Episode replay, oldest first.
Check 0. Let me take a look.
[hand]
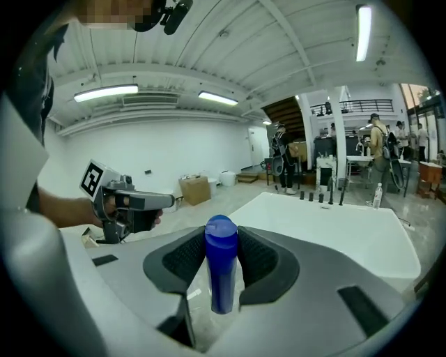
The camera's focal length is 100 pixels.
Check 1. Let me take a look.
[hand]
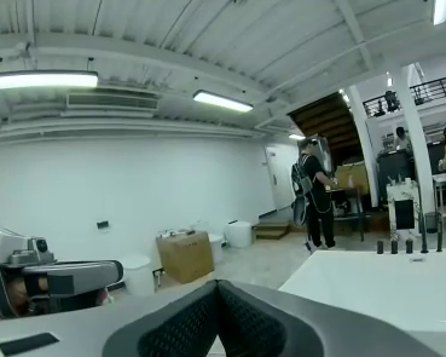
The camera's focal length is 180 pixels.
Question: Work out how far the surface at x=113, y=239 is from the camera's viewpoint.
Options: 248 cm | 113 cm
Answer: 248 cm

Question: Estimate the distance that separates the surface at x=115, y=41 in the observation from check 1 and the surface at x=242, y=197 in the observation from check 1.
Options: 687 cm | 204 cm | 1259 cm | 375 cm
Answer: 375 cm

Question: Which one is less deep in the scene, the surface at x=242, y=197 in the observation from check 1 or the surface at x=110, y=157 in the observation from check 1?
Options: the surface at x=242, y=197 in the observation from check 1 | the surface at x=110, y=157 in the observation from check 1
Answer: the surface at x=110, y=157 in the observation from check 1

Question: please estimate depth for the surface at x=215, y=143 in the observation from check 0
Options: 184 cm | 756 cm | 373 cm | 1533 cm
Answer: 373 cm

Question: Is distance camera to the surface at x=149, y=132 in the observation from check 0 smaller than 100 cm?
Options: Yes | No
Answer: No

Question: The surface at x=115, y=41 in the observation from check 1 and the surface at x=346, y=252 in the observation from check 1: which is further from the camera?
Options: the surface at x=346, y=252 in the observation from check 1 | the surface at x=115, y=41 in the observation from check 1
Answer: the surface at x=115, y=41 in the observation from check 1

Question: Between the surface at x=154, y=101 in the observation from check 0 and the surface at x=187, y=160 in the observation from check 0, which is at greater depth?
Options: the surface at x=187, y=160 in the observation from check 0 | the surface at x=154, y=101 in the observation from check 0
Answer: the surface at x=187, y=160 in the observation from check 0

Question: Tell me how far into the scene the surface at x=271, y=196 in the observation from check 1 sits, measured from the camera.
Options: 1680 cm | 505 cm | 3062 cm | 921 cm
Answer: 505 cm

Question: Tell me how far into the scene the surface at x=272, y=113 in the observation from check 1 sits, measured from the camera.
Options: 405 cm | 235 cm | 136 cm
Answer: 405 cm

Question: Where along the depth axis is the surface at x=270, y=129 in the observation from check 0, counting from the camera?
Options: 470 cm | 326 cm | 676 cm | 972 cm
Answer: 326 cm

